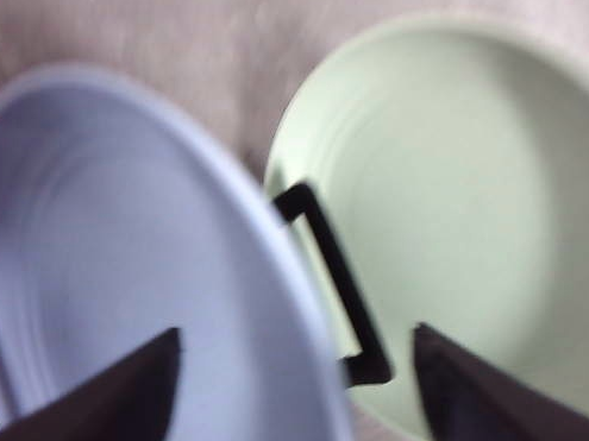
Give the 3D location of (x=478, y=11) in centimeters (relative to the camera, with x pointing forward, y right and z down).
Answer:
(49.5, 16.7, -18.9)

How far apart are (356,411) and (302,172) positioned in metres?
0.151

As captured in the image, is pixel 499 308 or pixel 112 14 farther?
pixel 112 14

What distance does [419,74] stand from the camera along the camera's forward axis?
235 millimetres

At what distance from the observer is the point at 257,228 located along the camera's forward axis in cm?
13.6

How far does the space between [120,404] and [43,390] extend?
0.154 m

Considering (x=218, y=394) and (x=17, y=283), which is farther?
(x=17, y=283)

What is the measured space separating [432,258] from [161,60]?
0.210 metres

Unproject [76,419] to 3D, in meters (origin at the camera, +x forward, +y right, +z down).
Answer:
(0.087, -0.035, 0.032)

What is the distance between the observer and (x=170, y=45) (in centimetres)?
35.1

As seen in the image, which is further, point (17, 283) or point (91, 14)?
point (91, 14)

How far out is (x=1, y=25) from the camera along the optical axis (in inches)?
12.17

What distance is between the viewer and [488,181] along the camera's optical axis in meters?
0.231

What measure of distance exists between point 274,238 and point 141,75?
23.9 centimetres

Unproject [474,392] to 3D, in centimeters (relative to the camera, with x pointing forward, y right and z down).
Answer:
(9.6, 3.2, 3.1)

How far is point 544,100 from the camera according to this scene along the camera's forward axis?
0.198 meters

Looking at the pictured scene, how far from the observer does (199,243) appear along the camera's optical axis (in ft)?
0.552

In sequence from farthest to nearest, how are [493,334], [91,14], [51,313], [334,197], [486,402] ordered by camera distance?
[91,14] → [334,197] → [493,334] → [51,313] → [486,402]

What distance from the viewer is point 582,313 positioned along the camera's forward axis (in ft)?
0.679

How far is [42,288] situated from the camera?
0.219 m

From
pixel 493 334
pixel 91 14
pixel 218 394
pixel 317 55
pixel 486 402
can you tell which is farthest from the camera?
pixel 317 55

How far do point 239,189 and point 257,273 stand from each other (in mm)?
29

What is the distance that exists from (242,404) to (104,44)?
251mm
